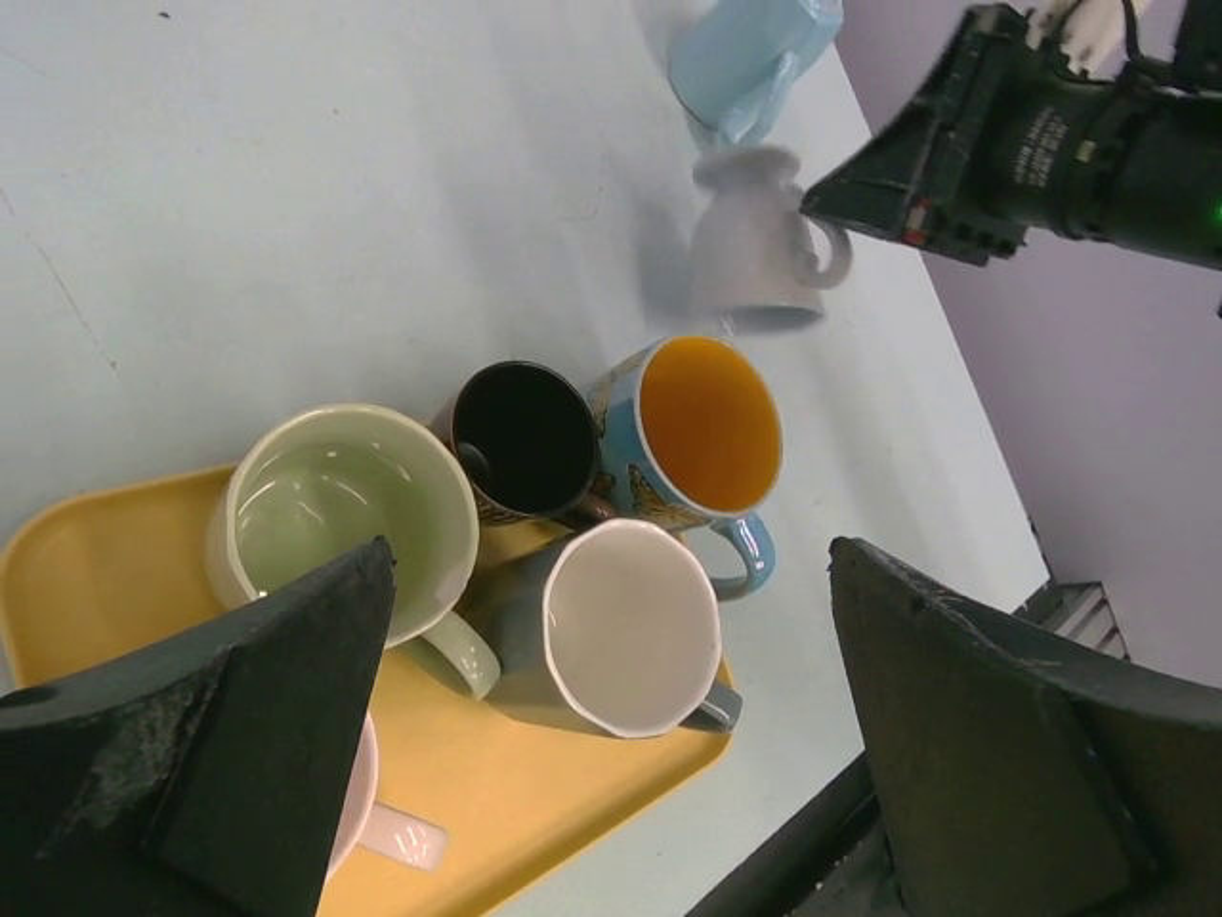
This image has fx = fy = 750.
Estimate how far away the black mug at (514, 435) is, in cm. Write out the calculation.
Physical size ≈ 6.5 cm
Opposite edges: (498, 363), (533, 517)
Size in the image = √((533 − 498)² + (517 − 363)²) = 158 px
Depth = focal length × physical size ÷ size in the image = 750 × 6.5 ÷ 158 = 30.9 cm
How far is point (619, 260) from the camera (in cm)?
47.9
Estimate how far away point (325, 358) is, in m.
0.357
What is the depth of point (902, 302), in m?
0.658
